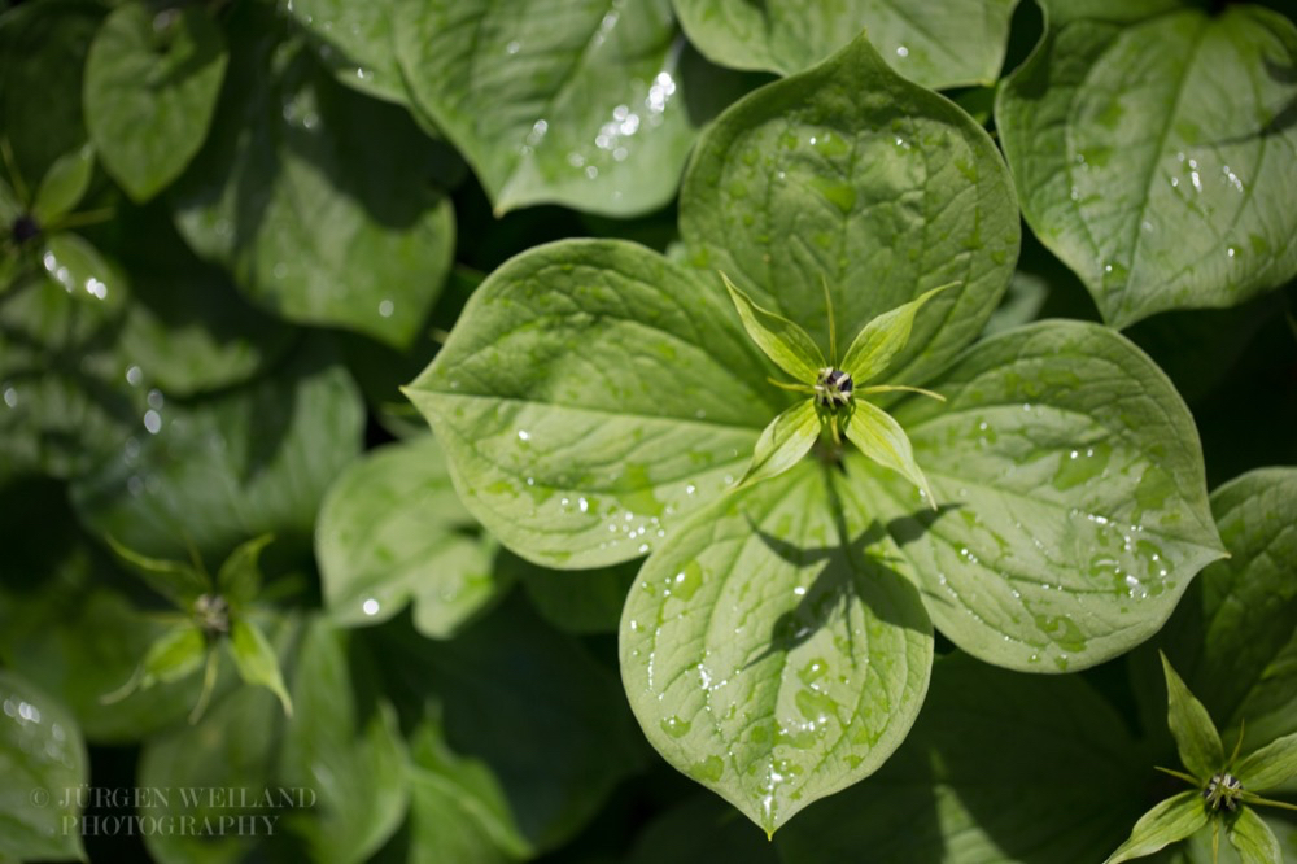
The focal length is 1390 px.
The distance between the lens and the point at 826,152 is 28.2 centimetres.
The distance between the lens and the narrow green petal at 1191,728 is 27.5 centimetres.
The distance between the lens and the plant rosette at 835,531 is 28.8 centimetres.
